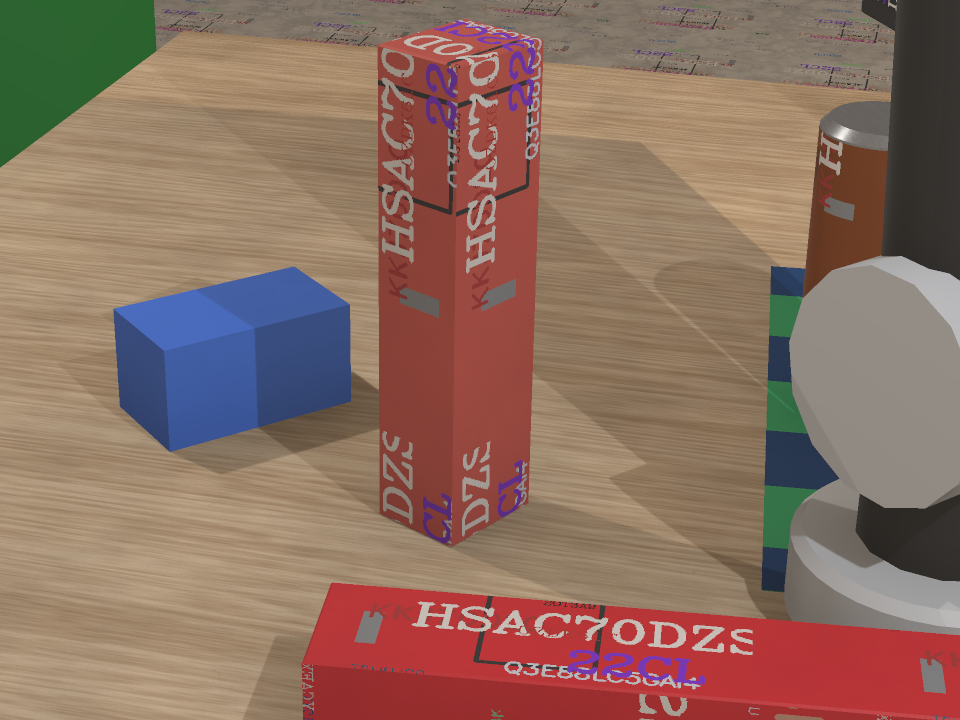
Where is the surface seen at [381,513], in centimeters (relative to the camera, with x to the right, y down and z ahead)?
(-3.9, 6.1, 77.8)

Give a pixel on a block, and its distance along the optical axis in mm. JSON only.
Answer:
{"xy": [232, 357], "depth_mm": 823}

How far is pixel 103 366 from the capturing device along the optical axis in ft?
2.936

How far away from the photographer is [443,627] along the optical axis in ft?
2.105

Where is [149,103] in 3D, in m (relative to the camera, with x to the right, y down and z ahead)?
(-0.207, -0.160, 1.233)

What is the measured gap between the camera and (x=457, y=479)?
0.746 meters

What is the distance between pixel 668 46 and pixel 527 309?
2848mm

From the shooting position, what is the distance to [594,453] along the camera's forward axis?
0.829 m

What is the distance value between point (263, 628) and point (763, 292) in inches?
14.86

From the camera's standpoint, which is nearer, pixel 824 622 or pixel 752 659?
pixel 752 659

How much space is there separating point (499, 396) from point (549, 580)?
0.237ft

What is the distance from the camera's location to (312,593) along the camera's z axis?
72.7 centimetres

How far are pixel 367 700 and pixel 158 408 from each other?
0.236 metres

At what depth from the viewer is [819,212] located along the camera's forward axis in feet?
2.694

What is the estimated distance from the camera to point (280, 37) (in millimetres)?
3532

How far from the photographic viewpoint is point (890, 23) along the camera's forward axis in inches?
42.95

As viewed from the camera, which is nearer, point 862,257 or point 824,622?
point 824,622

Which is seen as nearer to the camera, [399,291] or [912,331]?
[912,331]
